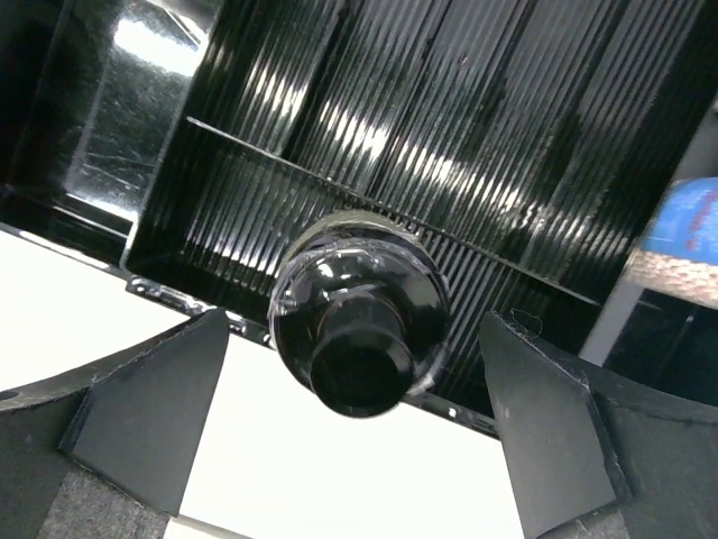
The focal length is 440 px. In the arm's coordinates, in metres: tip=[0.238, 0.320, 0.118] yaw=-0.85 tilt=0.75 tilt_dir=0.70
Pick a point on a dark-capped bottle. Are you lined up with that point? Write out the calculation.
Dark-capped bottle: pixel (359, 330)
Where the gripper would land if it went straight down: (352, 321)
Error right in the picture: about 0.003 m
Error up in the picture: about 0.009 m, ignoring height (the point only appears below the landing spot because of the viewpoint)
Picture right, in the arm's axes = (cos(yaw), sin(yaw)) = (cos(-0.85), sin(-0.85)) = (0.660, -0.751)
Picture up, in the arm's axes = (-sin(yaw), cos(yaw)) = (0.751, 0.660)
Move = error right * picture right + error up * picture up = 0.003 * (0.660, -0.751) + 0.009 * (0.751, 0.660) = (0.009, 0.004) m
Target = tip + move = (0.238, 0.320) + (0.009, 0.004) = (0.247, 0.324) m
Distance to move = sqrt(0.009^2 + 0.004^2) = 0.010 m
Lined up (within 0.02 m)? 0.010 < 0.02, so yes
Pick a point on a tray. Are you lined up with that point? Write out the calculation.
Tray: pixel (393, 112)
Where the gripper would land if it went straight down: (352, 321)
Error right in the picture: about 0.019 m
Error up in the picture: about 0.087 m
Picture right, in the arm's axes = (cos(yaw), sin(yaw)) = (cos(-0.85), sin(-0.85)) = (0.660, -0.751)
Picture up, in the arm's axes = (-sin(yaw), cos(yaw)) = (0.751, 0.660)
Move = error right * picture right + error up * picture up = 0.019 * (0.660, -0.751) + 0.087 * (0.751, 0.660) = (0.078, 0.043) m
Target = tip + move = (0.238, 0.320) + (0.078, 0.043) = (0.316, 0.363) m
Distance to move = sqrt(0.078^2 + 0.043^2) = 0.089 m
Lined up (within 0.02 m)? 0.089 >= 0.02, so no
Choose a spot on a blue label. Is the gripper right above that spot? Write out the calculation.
Blue label: pixel (684, 230)
Where the gripper would land if it went straight down: (352, 321)
Error right in the picture: about 0.141 m
Error up in the picture: about 0.029 m
Picture right, in the arm's axes = (cos(yaw), sin(yaw)) = (cos(-0.85), sin(-0.85)) = (0.660, -0.751)
Picture up, in the arm's axes = (-sin(yaw), cos(yaw)) = (0.751, 0.660)
Move = error right * picture right + error up * picture up = 0.141 * (0.660, -0.751) + 0.029 * (0.751, 0.660) = (0.115, -0.087) m
Target = tip + move = (0.238, 0.320) + (0.115, -0.087) = (0.353, 0.233) m
Distance to move = sqrt(0.115^2 + (-0.087)^2) = 0.144 m
Lined up (within 0.02 m)? 0.144 >= 0.02, so no
